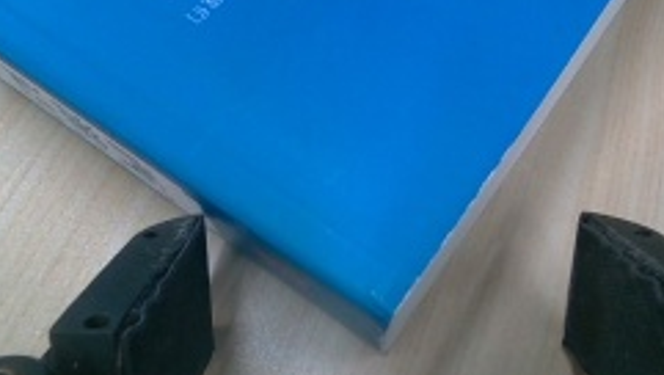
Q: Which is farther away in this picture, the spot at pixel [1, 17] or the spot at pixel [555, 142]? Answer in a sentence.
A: It's the spot at pixel [555, 142].
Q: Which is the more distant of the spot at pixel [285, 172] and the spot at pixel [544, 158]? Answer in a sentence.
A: The spot at pixel [544, 158] sits farther back.
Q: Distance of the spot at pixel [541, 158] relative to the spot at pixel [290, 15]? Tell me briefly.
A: Somewhere around 5.8 centimeters.
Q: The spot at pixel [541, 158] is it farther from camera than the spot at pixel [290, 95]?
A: yes
